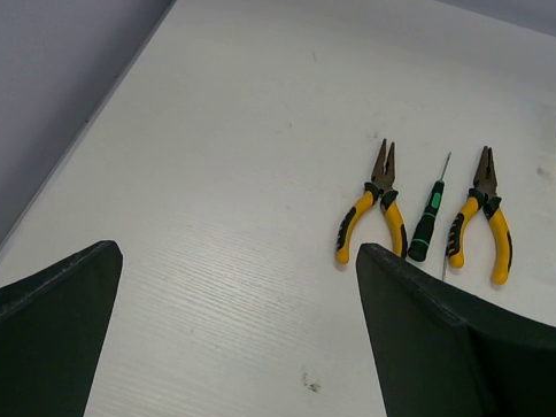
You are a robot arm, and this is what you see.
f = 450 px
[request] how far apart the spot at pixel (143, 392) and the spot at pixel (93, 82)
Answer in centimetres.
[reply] 34.6 cm
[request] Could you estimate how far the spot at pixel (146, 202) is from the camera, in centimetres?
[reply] 42.4 cm
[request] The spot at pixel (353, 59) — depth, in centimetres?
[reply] 56.2 cm
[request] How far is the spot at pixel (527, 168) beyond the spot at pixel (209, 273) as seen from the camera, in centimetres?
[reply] 11.3 cm
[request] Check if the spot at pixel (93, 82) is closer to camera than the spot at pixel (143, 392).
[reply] no
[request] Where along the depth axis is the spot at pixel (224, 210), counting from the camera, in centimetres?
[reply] 43.1 cm
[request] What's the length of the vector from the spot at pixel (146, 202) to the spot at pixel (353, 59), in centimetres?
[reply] 31.6 cm
